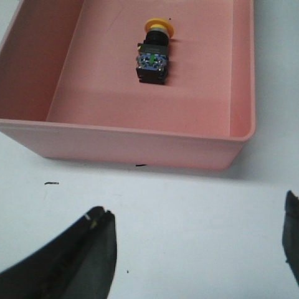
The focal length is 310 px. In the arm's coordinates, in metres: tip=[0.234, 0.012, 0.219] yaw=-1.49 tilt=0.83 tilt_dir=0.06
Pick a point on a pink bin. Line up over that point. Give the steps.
Pink bin: pixel (236, 81)
Where the gripper would land: (196, 273)
Offset right in the image ≈ 0.053 m
Offset up in the image ≈ 0.203 m
Image right, in the arm's axes = (cos(yaw), sin(yaw)) = (cos(-1.49), sin(-1.49)) = (0.081, -0.997)
Image up, in the arm's axes = (-sin(yaw), cos(yaw)) = (0.997, 0.081)
Move = offset right × image right + offset up × image up = 0.053 × (0.081, -0.997) + 0.203 × (0.997, 0.081) = (0.207, -0.036) m
New position = tip + move = (0.234, 0.012) + (0.207, -0.036) = (0.441, -0.024) m
Distance to move = √(0.207² + (-0.036)²) = 0.210 m
Already lined up (within 0.02 m)? 0.210 ≥ 0.02, so no
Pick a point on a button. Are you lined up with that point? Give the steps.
Button: pixel (154, 51)
Where the gripper would land: (196, 273)
Offset right in the image ≈ -0.044 m
Offset up in the image ≈ 0.249 m
Image right, in the arm's axes = (cos(yaw), sin(yaw)) = (cos(-1.49), sin(-1.49)) = (0.081, -0.997)
Image up, in the arm's axes = (-sin(yaw), cos(yaw)) = (0.997, 0.081)
Move = offset right × image right + offset up × image up = -0.044 × (0.081, -0.997) + 0.249 × (0.997, 0.081) = (0.245, 0.064) m
New position = tip + move = (0.234, 0.012) + (0.245, 0.064) = (0.479, 0.076) m
Distance to move = √(0.245² + 0.064²) = 0.253 m
Lined up (within 0.02 m)? 0.253 ≥ 0.02, so no
